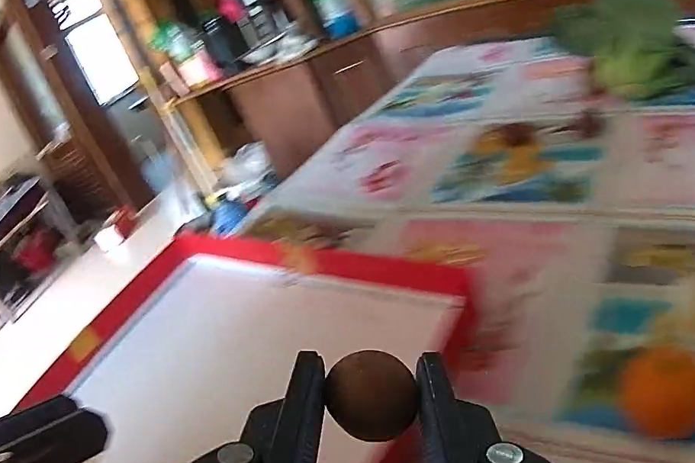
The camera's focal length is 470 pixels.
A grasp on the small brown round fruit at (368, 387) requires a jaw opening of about 2 centimeters.
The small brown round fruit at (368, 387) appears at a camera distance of 11 centimeters.
